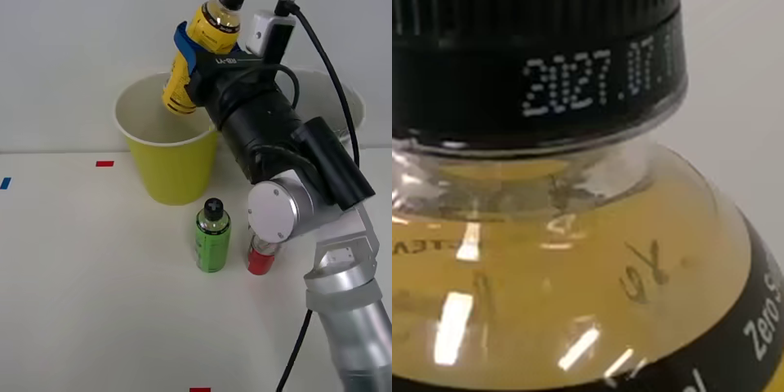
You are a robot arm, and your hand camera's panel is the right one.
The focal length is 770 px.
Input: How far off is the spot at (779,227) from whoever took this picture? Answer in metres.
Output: 0.246 m
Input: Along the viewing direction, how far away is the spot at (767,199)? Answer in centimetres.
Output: 24.4 cm
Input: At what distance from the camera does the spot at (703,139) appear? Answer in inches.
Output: 9.7 in
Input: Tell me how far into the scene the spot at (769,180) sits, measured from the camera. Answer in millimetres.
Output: 241 mm
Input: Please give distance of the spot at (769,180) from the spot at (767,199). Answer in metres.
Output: 0.007 m
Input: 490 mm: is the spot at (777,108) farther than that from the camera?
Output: no
